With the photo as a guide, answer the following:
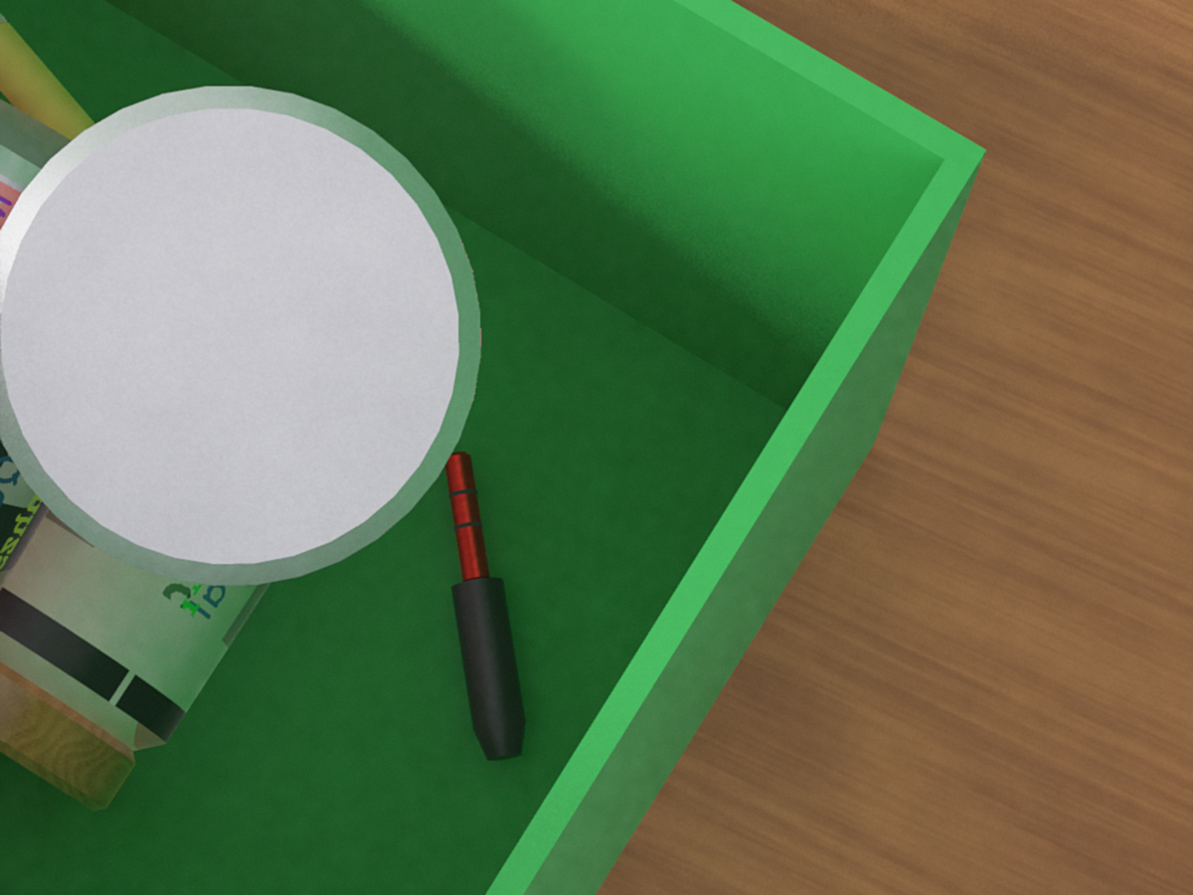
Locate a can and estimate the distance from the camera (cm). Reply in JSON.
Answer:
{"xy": [233, 335], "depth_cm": 54.0}

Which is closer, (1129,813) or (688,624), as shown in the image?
(688,624)

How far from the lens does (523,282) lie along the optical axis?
2.409 feet

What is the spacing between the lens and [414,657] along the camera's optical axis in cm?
71.6

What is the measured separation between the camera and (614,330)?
0.732 metres

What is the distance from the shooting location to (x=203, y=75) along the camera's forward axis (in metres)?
0.745

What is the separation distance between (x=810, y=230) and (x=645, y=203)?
57 millimetres

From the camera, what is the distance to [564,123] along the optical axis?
62.1 centimetres

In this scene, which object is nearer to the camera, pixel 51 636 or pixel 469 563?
pixel 51 636

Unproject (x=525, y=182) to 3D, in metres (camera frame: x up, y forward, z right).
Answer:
(0.056, 0.678, -0.015)

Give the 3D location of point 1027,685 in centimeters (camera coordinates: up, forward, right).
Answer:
(-5.3, 71.7, 9.7)

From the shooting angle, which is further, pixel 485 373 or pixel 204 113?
pixel 485 373

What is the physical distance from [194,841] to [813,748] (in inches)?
5.48

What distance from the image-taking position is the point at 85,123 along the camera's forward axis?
2.134 ft

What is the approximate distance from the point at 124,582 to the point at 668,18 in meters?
0.188

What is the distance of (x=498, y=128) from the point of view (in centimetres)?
65.2

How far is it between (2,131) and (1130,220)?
0.278m

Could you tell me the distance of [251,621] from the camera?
718 millimetres
